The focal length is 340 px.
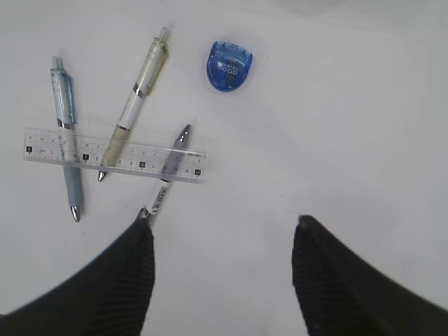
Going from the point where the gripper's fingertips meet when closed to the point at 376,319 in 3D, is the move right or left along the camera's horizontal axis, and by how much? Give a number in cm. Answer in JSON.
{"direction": "right", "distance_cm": 2.9}

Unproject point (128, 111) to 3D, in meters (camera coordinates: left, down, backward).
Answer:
(0.087, -0.039, -0.306)

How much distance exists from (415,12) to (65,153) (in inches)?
13.13

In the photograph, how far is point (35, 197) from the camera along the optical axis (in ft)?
1.067

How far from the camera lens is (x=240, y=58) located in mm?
291

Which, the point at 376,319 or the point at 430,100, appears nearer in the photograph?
the point at 376,319

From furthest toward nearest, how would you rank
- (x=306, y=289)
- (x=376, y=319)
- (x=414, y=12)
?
(x=414, y=12)
(x=306, y=289)
(x=376, y=319)

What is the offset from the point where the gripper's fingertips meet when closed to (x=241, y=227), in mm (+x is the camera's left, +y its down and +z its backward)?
(-17, 44, -207)

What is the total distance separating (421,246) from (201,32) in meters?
0.286

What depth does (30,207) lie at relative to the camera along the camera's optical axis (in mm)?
326

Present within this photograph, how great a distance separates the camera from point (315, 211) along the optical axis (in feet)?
1.068

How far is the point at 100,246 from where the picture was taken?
331 mm

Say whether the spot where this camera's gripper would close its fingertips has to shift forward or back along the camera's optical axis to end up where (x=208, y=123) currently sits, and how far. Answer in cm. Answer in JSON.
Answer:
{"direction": "forward", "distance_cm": 19.4}

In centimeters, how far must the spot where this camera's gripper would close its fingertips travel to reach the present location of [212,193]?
20.3

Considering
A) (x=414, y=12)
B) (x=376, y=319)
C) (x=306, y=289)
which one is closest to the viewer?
(x=376, y=319)

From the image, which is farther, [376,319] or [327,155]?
[327,155]

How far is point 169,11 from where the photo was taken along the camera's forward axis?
0.995ft

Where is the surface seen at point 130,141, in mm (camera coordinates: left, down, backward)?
(87, -13, -317)

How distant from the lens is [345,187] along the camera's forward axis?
1.057 ft

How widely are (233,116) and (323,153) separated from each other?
90 millimetres

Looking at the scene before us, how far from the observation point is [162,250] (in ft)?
1.088

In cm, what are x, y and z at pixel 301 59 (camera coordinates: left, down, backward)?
(-6.8, -8.6, -30.8)

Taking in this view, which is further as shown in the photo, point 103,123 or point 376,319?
point 103,123

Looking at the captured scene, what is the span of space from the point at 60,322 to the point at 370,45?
31.8 centimetres

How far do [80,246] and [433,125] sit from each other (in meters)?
0.347

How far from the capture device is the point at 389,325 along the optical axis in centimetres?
6.1

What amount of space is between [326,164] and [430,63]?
0.127 m
